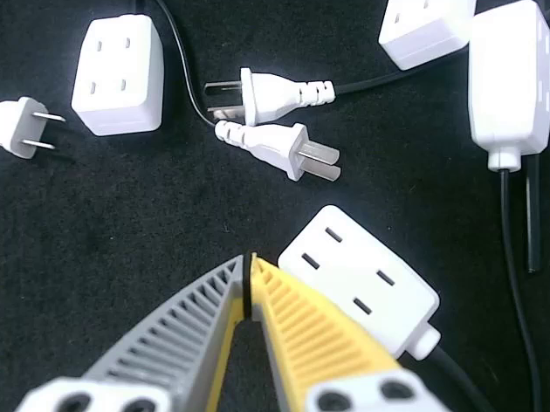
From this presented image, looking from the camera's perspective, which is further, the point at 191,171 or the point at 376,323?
the point at 191,171

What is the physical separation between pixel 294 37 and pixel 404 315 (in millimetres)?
125

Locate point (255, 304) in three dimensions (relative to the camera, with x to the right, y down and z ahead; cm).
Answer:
(-0.6, 2.9, 11.7)

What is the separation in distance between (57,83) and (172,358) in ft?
0.488

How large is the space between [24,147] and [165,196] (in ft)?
0.207

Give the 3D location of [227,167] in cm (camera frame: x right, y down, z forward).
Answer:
(-2.0, -1.6, 16.4)

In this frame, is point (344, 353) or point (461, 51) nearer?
point (344, 353)

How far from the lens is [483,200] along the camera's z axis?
15.7cm

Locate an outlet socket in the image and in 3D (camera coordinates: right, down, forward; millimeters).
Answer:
(360, 289), at (28, 27, 131)

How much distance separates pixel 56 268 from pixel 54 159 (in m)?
0.047

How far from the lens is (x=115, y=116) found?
154mm

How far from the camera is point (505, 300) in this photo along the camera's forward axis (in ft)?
0.483

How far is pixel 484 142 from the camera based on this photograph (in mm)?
142

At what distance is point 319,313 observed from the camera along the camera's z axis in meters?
0.101

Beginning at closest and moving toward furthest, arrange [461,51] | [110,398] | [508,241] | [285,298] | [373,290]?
1. [110,398]
2. [285,298]
3. [373,290]
4. [508,241]
5. [461,51]

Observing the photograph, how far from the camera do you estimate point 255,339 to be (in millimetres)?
147

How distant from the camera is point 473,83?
14.3 centimetres

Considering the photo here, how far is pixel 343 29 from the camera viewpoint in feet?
0.585
